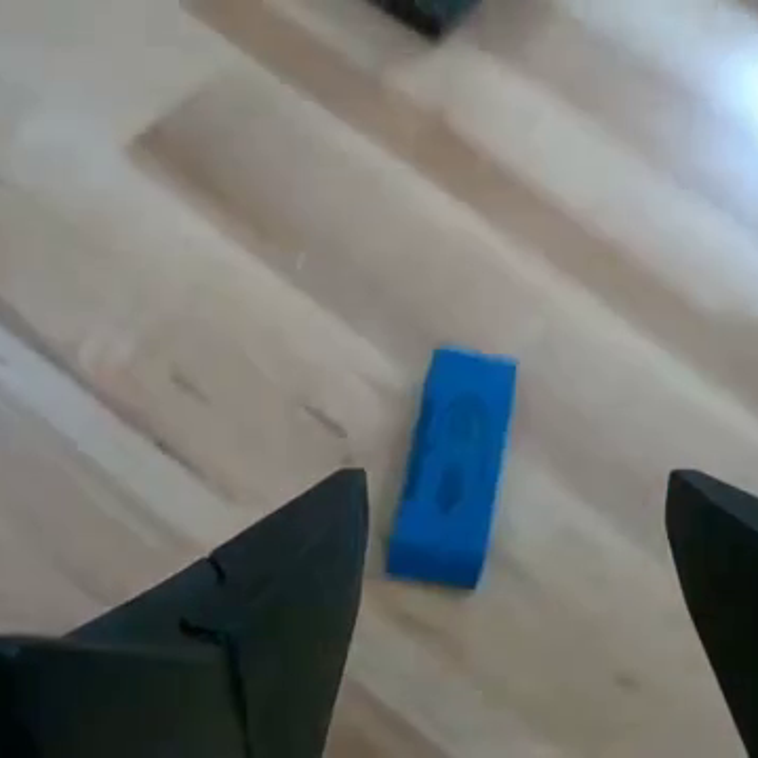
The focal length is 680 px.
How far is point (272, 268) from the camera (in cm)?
15.9
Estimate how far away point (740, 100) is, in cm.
19.9
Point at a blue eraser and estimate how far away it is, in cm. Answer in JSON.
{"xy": [453, 464], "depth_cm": 14.6}
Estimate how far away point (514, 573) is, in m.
0.145
